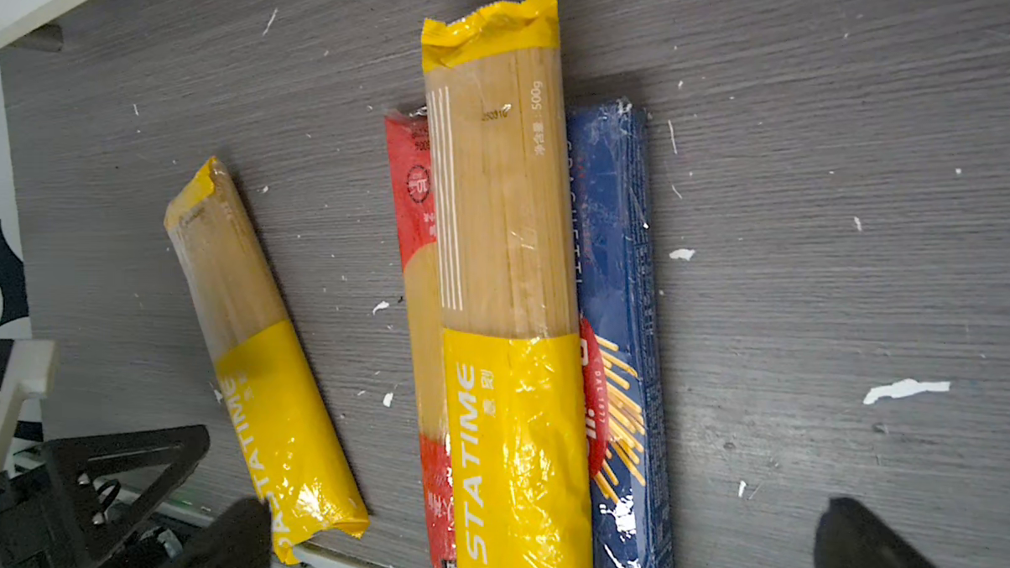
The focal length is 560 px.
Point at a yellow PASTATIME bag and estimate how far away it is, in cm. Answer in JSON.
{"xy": [296, 461], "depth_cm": 41.2}
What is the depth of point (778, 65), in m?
0.272
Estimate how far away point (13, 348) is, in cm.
34.0
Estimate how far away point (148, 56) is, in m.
0.508
